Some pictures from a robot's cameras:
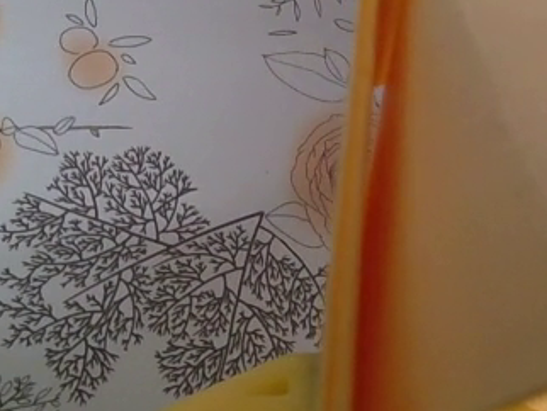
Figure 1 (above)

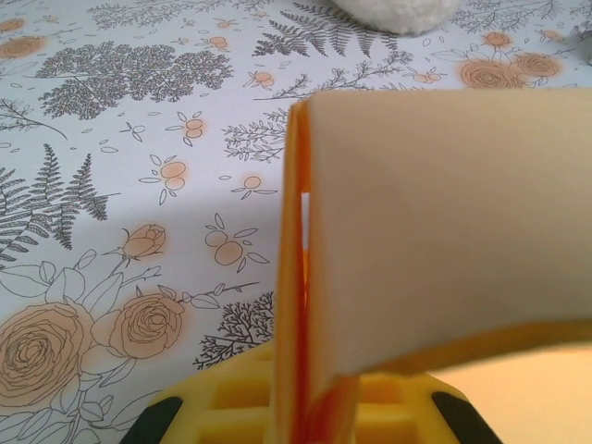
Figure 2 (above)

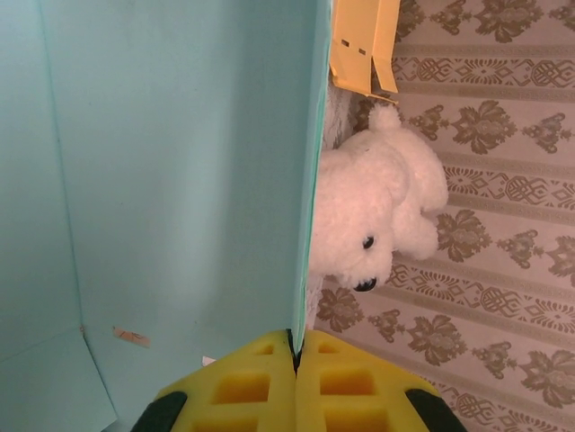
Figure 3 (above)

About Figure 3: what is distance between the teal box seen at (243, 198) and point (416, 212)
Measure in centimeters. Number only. 26.4
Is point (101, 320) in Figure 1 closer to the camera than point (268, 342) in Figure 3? No
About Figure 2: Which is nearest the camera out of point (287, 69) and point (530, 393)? point (530, 393)
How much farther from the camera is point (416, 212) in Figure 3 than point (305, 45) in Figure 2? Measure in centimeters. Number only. 9.3
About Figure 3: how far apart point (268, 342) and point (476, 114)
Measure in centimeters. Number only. 46.8
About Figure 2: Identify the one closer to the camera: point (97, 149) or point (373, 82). point (97, 149)
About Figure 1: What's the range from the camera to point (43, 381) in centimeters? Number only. 15.2
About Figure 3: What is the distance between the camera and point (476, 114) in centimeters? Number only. 44.8
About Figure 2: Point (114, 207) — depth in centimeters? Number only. 17.3
